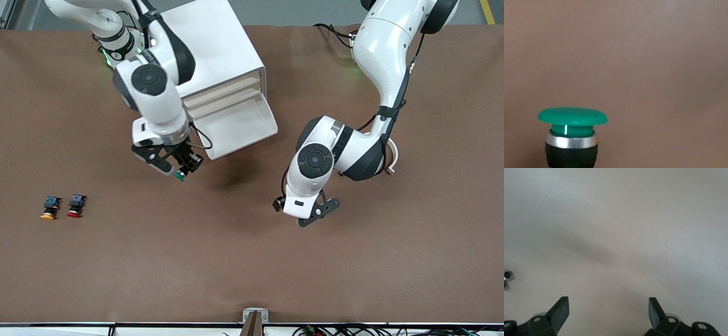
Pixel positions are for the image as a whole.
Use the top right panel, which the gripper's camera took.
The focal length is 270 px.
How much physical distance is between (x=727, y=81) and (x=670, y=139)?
10.6cm

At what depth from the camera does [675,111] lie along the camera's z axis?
0.368 metres

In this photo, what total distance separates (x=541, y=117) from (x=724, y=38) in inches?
11.68

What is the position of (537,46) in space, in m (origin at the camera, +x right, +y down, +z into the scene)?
(-0.105, -0.050, 0.358)

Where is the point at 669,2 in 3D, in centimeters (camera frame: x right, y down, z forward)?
(6.9, -10.7, 36.6)

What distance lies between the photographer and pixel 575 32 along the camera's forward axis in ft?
1.181

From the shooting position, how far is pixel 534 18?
35.7 cm

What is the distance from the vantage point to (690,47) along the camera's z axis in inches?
14.49

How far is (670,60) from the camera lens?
1.204ft

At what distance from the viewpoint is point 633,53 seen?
36.4 centimetres

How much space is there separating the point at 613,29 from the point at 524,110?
0.160 metres

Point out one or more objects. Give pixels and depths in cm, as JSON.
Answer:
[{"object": "green cap", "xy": [572, 118], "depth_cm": 14.2}]

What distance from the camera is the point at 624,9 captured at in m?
0.363

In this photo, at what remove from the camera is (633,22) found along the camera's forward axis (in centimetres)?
36.4

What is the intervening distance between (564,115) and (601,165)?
9.46 inches
